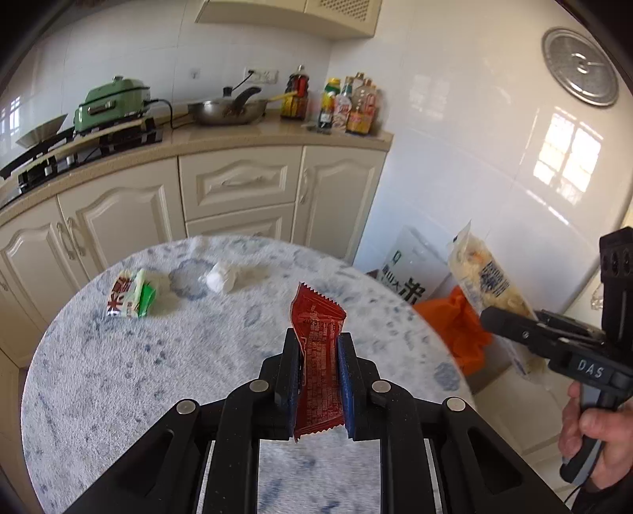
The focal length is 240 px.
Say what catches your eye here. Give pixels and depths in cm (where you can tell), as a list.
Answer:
- red wrapper [316,356]: 10.3 cm
- green wrapper [131,298]: 22.7 cm
- round table [99,375]

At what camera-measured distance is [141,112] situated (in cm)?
45.7

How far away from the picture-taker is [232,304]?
265mm

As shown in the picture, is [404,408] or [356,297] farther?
[356,297]

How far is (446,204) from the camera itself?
0.764 meters

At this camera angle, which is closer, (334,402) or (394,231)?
(334,402)

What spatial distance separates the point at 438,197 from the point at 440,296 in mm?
367

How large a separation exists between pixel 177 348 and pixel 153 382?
45mm

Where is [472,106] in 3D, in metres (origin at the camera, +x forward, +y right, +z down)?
(0.538, 0.506, -0.554)

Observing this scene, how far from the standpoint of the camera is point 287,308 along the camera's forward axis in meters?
0.276

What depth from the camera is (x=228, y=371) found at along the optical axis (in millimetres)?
206

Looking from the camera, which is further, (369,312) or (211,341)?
(369,312)

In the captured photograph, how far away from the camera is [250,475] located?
44 millimetres

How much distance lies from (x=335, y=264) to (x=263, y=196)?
0.512m

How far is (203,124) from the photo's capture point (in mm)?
672

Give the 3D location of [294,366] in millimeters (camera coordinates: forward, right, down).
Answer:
(91, -9, 35)

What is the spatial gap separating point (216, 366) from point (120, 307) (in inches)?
5.65

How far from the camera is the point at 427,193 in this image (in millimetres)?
820
